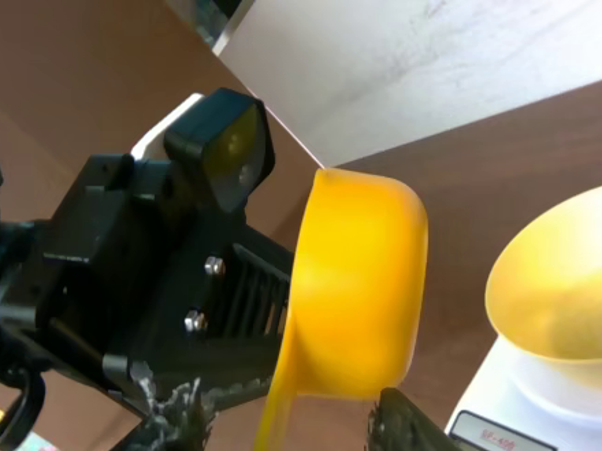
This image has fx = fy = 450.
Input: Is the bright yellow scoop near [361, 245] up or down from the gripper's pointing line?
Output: up
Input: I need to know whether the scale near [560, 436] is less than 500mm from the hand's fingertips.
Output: yep
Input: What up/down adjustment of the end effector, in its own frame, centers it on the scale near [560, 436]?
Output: 121mm down
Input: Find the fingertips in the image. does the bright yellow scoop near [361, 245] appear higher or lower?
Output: higher
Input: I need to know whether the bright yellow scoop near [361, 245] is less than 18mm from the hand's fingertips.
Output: nope
